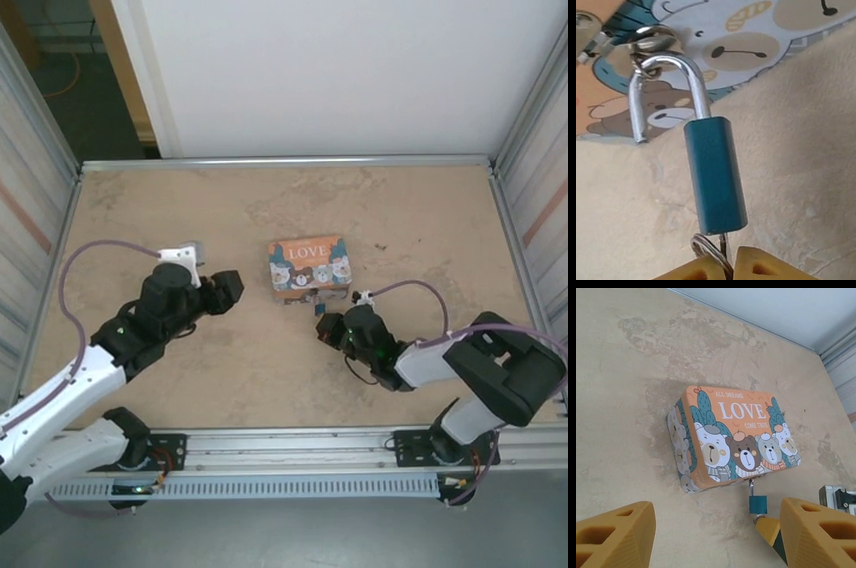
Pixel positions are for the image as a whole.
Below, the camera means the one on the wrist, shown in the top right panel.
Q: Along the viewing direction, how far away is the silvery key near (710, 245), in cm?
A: 9.0 centimeters
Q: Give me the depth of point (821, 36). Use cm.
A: 11.5 centimeters
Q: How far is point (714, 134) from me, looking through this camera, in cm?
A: 8.5 centimeters
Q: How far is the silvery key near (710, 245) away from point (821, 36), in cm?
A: 6.7 centimeters
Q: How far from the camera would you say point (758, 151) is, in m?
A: 0.131 meters
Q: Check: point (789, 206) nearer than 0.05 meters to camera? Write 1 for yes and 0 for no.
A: 0
